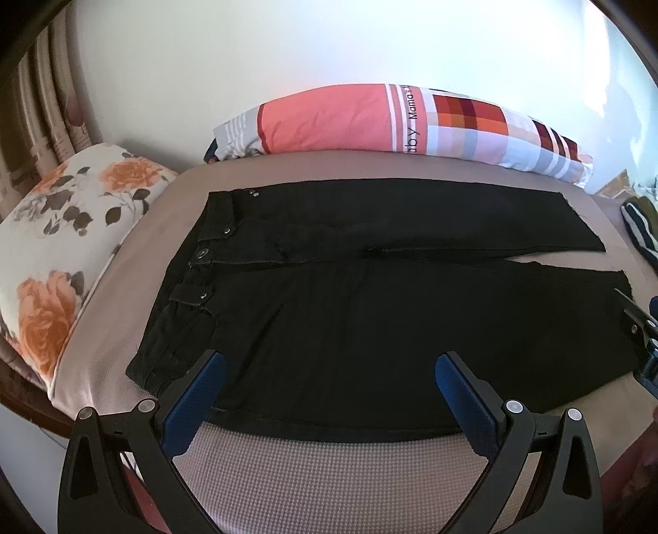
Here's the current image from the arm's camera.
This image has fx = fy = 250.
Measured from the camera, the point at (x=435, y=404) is 0.18 m away.
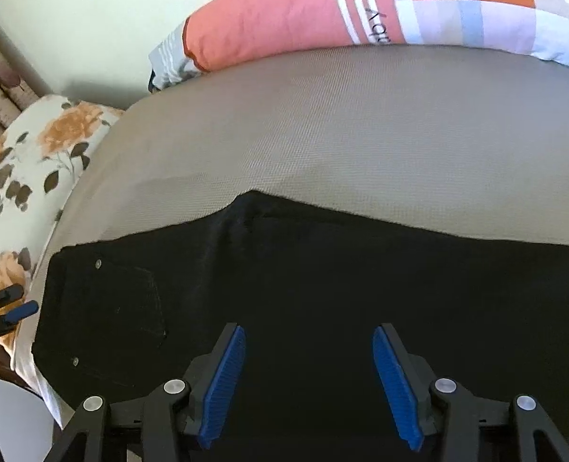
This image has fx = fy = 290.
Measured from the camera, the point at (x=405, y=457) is 0.12 m away.
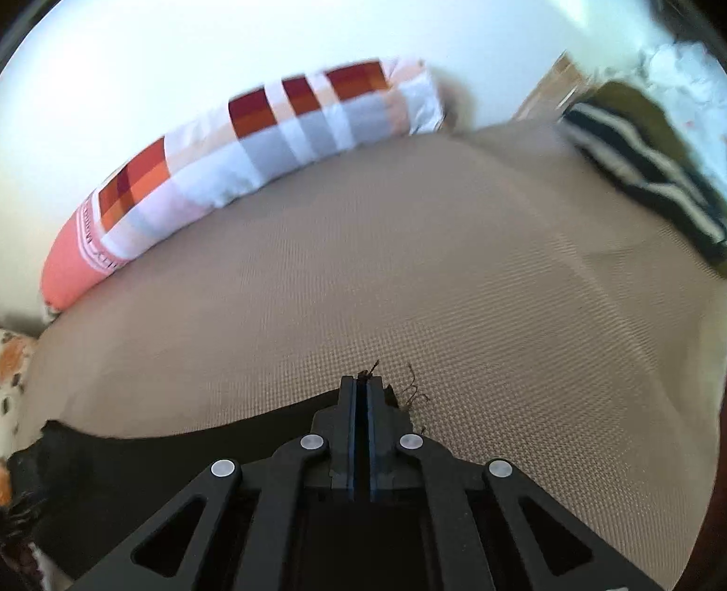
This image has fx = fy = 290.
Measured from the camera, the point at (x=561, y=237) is 0.21 m away.
